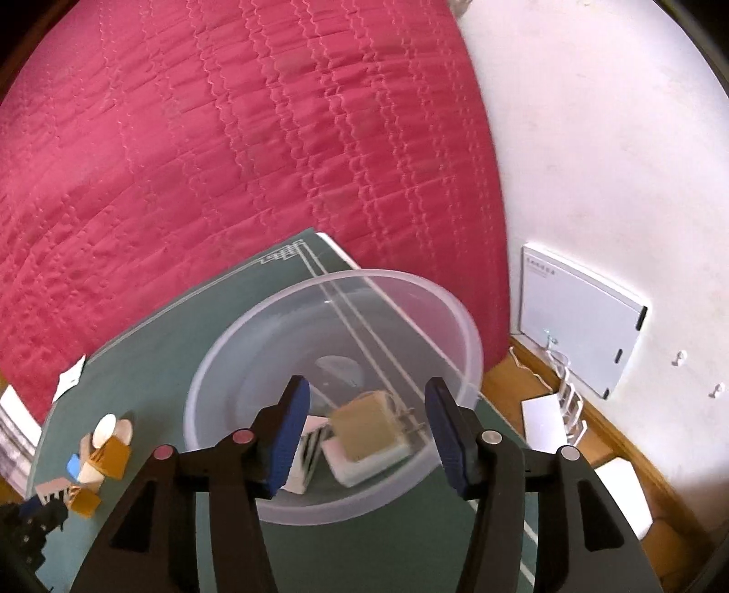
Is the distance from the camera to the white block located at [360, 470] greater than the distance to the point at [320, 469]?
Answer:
No.
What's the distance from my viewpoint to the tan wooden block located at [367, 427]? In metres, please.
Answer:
0.148 metres.
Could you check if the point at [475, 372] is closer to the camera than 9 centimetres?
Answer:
No.
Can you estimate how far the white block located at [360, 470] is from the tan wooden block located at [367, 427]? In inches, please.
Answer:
1.0 inches.
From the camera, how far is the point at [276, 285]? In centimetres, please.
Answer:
38.2 centimetres.
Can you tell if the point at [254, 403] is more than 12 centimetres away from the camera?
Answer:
Yes.
